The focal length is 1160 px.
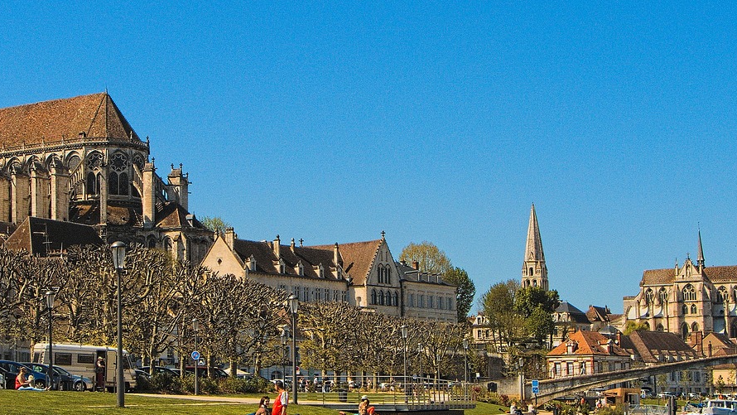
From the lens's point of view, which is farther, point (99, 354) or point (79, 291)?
point (79, 291)

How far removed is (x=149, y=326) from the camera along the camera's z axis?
67.5 meters

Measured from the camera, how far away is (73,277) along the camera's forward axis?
71.6 m

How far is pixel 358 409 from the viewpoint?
141 feet

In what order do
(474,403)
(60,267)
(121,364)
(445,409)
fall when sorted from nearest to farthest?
(121,364) < (445,409) < (474,403) < (60,267)

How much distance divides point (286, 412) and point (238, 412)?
730cm

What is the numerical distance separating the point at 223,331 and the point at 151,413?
42646mm

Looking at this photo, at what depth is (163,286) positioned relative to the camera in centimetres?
7447

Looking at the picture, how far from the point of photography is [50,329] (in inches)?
1914

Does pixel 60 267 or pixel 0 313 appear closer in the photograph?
pixel 0 313

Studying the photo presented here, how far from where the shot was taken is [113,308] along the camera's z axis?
6668cm

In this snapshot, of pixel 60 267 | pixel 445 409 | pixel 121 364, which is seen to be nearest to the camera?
pixel 121 364

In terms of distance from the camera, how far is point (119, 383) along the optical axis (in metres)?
31.1

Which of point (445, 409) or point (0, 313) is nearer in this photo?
point (445, 409)

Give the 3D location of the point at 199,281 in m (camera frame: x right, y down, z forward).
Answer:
(-11.46, 4.99, 78.08)

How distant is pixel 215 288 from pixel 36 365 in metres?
28.1

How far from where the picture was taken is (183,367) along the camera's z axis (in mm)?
70095

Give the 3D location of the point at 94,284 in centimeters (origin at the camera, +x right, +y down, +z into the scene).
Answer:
(-1670, 470, 7003)

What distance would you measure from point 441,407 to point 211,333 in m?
23.5

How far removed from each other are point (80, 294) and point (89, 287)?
2.32 feet

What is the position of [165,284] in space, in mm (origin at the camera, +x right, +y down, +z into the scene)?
(-13160, 4989, 74542)

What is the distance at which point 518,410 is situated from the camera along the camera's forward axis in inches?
2743

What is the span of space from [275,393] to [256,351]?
20550mm
